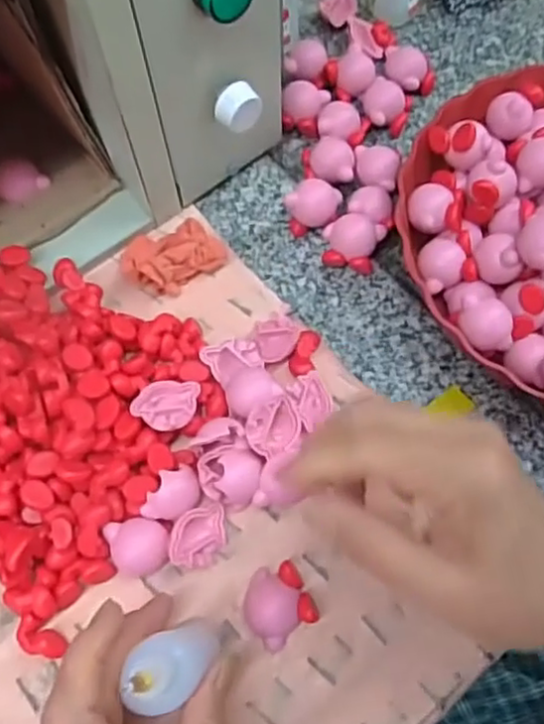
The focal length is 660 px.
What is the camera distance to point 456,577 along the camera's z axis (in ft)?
0.797

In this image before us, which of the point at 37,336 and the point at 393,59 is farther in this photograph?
the point at 393,59

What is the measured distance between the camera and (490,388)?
0.385 metres

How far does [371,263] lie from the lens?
41.8 centimetres

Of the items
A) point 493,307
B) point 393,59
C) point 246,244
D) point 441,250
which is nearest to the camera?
point 493,307

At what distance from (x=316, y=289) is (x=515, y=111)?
0.172 meters

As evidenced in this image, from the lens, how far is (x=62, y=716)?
0.246 metres

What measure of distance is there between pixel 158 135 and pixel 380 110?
175 millimetres

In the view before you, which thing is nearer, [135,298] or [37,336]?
[37,336]

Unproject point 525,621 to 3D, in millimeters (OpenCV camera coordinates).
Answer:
(94, 96, 242)

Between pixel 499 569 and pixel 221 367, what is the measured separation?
191 millimetres

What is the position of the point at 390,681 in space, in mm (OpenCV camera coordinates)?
(58, 157, 323)

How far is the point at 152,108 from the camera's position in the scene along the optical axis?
35.1 centimetres

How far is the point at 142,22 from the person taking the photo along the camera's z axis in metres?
0.311

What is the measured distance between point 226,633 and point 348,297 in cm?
20.7

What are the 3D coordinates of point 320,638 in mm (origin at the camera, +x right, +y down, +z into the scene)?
(24, 137, 327)

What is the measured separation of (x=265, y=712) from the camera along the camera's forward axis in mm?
316

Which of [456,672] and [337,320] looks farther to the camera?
[337,320]

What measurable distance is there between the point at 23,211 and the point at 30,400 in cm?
13.7

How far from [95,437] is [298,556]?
122 millimetres

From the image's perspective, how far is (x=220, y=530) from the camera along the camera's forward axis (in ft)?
1.129

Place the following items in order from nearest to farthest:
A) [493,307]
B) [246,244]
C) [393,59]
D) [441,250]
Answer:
[493,307] < [441,250] < [246,244] < [393,59]

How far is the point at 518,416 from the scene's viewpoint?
1.239 ft
